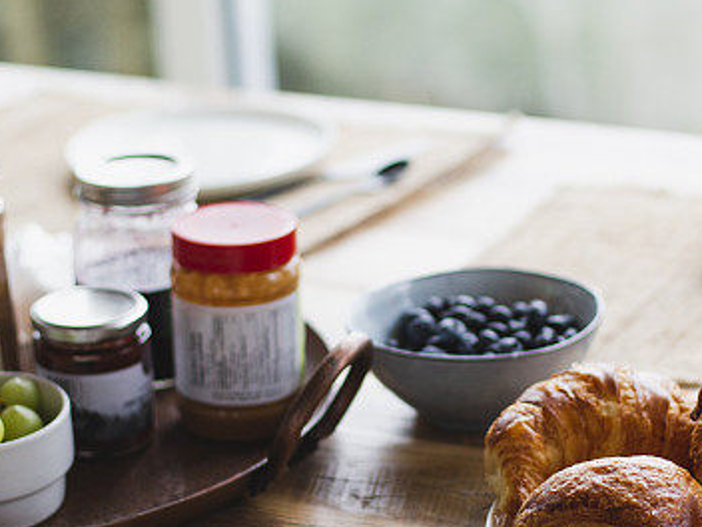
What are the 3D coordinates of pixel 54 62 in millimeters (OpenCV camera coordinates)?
(-683, -461, 3646)

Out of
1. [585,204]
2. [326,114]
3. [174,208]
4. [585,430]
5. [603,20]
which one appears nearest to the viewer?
[585,430]

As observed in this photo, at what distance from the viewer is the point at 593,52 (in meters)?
3.36

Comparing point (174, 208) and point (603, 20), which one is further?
point (603, 20)

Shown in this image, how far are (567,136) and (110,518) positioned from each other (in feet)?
3.09

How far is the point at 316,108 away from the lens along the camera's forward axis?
1.92 m

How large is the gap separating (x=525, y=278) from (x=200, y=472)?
0.32m

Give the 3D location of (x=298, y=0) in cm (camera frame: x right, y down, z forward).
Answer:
(-12, -58, 353)

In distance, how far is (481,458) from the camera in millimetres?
1106

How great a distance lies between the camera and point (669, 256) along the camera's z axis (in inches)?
57.2

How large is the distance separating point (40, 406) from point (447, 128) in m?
0.89

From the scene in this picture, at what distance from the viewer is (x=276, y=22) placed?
3.57 metres

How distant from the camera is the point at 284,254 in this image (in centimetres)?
105

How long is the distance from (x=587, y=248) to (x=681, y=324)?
182 millimetres

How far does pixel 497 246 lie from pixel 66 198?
0.47m

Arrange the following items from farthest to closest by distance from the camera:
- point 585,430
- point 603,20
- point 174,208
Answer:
point 603,20 > point 174,208 > point 585,430

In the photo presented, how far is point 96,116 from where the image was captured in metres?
1.89

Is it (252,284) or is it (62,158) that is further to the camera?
(62,158)

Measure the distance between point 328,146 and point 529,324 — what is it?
0.60 meters

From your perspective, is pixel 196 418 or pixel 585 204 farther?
pixel 585 204

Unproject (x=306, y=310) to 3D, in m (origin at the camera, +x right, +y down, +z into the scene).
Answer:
(-0.04, 0.04, 1.37)

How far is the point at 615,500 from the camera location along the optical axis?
0.85 m

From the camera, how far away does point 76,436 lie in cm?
107
